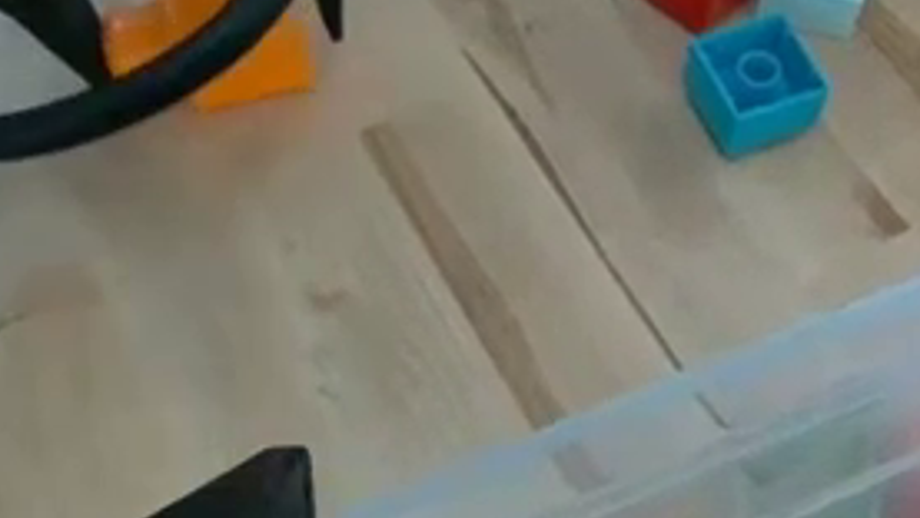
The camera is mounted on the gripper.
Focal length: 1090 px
- Which horizontal direction should the blue brick @ x=758, y=81 be moved so that it is in the centre of the image, not off to one side?
(1) right
(2) left
- (2)
- I'm curious, is the blue brick @ x=758, y=81 narrower than 7cm?
(1) No
(2) Yes
- (2)
